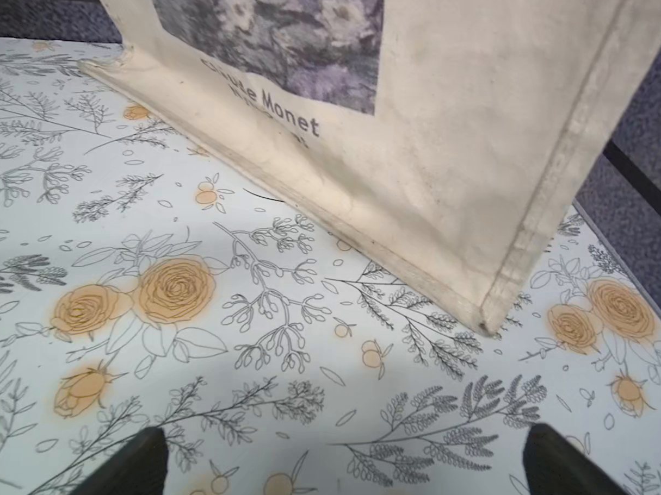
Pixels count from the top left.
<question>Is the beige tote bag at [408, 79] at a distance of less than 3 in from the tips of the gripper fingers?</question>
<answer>nope</answer>
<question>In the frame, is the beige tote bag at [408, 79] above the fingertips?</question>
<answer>yep</answer>
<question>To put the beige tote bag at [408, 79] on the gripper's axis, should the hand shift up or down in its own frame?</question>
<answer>up</answer>
